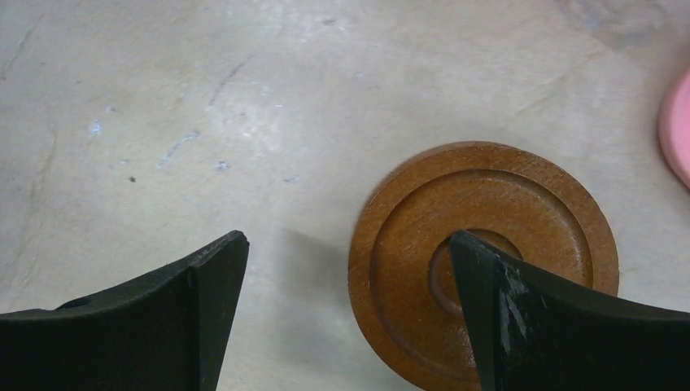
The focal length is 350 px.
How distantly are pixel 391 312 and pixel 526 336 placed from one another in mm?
73

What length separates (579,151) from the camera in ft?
0.52

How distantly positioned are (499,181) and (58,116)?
22.3 centimetres

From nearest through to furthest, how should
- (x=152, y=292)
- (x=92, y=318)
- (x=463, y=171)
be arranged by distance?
(x=92, y=318) < (x=152, y=292) < (x=463, y=171)

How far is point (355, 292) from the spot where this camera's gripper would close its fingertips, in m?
0.02

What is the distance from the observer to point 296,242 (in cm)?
17.7

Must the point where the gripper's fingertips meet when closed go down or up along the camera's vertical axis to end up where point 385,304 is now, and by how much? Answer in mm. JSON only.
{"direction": "down", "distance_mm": 29}

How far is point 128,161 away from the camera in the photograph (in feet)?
0.60

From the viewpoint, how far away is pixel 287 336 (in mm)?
181

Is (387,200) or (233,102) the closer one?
(387,200)

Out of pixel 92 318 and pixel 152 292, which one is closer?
pixel 92 318

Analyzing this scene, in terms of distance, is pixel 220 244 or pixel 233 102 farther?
pixel 233 102

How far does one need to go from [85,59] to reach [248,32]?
0.292 ft

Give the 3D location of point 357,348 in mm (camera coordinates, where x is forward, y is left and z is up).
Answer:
(178, -3, -74)

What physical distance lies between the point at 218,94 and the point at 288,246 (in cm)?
8.3

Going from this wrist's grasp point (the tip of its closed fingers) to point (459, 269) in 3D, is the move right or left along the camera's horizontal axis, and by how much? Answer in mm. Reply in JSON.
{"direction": "right", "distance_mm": 44}

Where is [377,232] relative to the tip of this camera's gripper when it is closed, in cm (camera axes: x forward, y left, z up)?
(0.0, -1.2, 0.2)

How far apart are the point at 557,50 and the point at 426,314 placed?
13.1 centimetres

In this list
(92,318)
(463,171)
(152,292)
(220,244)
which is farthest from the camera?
(463,171)

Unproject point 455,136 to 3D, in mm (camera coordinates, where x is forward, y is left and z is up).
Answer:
(165, -48, 30)

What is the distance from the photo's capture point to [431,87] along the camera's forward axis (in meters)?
0.16

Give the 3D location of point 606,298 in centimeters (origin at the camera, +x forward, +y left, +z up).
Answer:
(7.8, -5.7, -2.2)

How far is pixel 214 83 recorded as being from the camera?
0.574 ft

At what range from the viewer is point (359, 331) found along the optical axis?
0.18 m

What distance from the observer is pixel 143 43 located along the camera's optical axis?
177mm

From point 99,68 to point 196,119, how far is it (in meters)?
0.06

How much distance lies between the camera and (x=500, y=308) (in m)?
0.10
